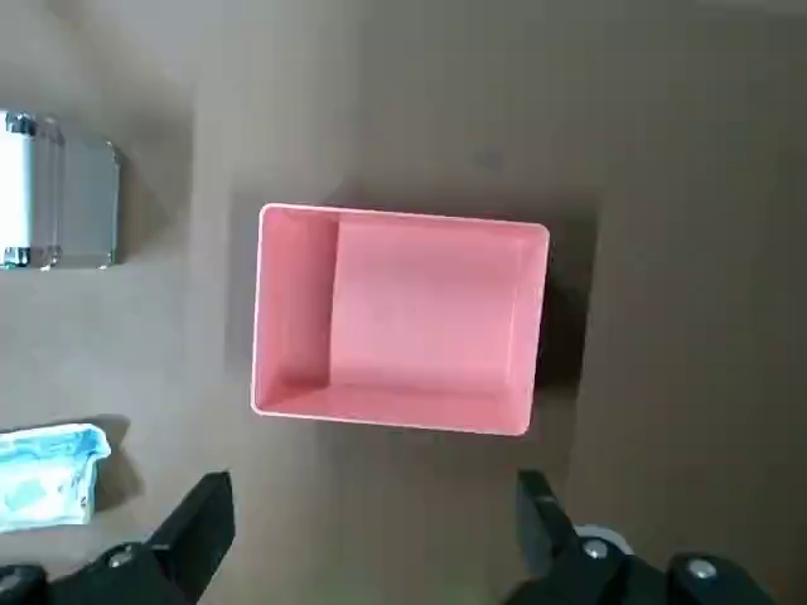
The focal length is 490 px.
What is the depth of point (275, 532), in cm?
68.1
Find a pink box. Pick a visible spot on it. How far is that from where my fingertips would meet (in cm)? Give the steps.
Where the fingertips would meet: pixel (378, 475), depth: about 15.6 cm
Pink box: pixel (416, 316), depth: about 64.0 cm
Forward = object depth - fingertip depth = 64.0 - 15.6 = 48.4 cm
Right of the fingertips: about 2.4 cm
Down from the fingertips: about -3.9 cm
Total distance = sqrt(forward^2 + right^2 + down^2) = sqrt(48.4^2 + 2.4^2 + (-3.9)^2) = 48.6 cm
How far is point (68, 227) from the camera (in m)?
0.543
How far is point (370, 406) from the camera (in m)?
0.593
